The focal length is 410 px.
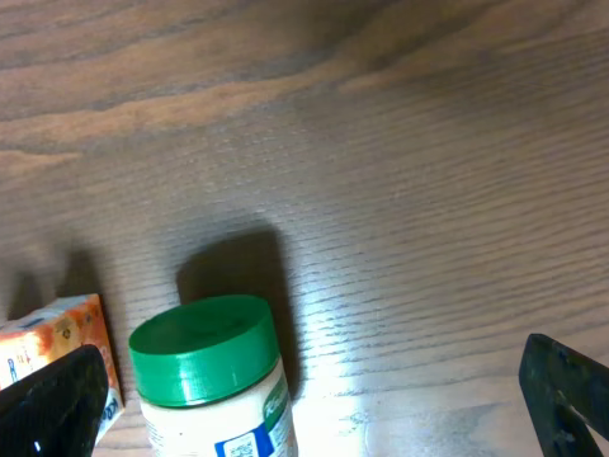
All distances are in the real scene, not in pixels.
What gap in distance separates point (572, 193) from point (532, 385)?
0.147 meters

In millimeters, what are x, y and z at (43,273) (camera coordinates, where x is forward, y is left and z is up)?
(230, 146, -25)

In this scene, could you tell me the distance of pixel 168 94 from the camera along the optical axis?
0.678 ft

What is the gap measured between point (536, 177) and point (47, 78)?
0.826 feet

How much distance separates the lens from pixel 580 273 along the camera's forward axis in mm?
209

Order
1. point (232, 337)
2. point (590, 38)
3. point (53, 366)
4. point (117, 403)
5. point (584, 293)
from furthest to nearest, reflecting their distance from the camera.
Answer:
point (117, 403)
point (584, 293)
point (590, 38)
point (232, 337)
point (53, 366)

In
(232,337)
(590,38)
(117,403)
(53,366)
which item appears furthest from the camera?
(117,403)

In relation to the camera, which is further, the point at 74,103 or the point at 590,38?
the point at 74,103

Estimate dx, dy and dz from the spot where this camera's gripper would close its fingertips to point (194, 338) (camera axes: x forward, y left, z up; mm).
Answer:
(74, 45, -11)

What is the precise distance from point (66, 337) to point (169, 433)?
77 millimetres

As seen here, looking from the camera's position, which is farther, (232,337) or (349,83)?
(349,83)

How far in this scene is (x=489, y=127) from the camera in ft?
0.652

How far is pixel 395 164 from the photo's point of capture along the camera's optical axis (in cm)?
20.5

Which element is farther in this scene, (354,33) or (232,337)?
(354,33)

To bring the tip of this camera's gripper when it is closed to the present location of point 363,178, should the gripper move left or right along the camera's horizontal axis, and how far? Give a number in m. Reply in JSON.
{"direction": "right", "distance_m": 0.030}

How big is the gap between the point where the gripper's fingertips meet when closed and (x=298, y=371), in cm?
14.2

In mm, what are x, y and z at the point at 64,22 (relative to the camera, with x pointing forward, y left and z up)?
(204, 120, 103)

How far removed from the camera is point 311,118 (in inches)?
8.03

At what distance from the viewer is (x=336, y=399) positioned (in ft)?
0.757

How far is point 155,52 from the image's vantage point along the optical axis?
0.203 m

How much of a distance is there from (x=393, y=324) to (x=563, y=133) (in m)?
0.126

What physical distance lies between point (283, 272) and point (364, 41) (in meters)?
0.122

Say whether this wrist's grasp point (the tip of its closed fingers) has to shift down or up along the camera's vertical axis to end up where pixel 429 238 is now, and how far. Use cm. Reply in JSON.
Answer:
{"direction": "up", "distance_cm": 3.0}

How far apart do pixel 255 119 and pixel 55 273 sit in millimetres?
142

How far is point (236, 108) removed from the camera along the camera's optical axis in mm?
206

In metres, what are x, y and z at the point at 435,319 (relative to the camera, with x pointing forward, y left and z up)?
(0.218, -0.070, -0.048)

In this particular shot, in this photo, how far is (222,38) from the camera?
200mm
